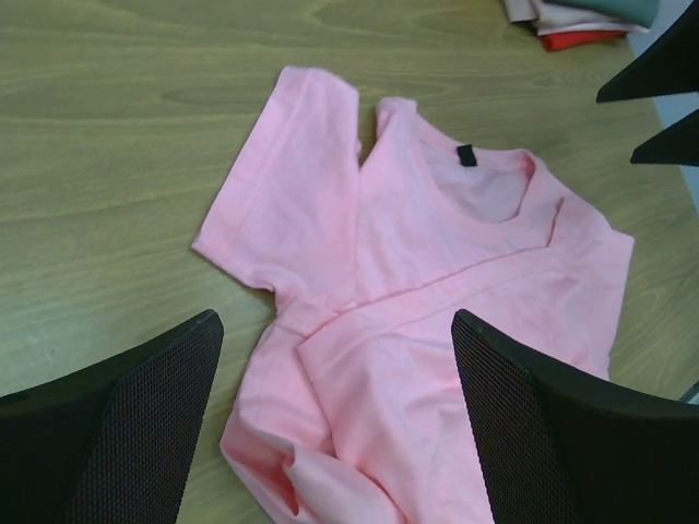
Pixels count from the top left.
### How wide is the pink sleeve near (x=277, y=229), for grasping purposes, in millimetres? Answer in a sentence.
The width across the pink sleeve near (x=277, y=229) works out to 89 millimetres.

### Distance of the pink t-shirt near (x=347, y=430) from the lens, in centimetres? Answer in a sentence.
The distance between the lens and the pink t-shirt near (x=347, y=430) is 26.5 centimetres.

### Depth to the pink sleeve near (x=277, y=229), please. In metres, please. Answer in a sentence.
The camera is separated from the pink sleeve near (x=277, y=229) by 0.286 metres.

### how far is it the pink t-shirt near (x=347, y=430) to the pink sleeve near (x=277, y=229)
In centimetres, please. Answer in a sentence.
The 3D distance between the pink t-shirt near (x=347, y=430) and the pink sleeve near (x=277, y=229) comes to 13.6 centimetres.

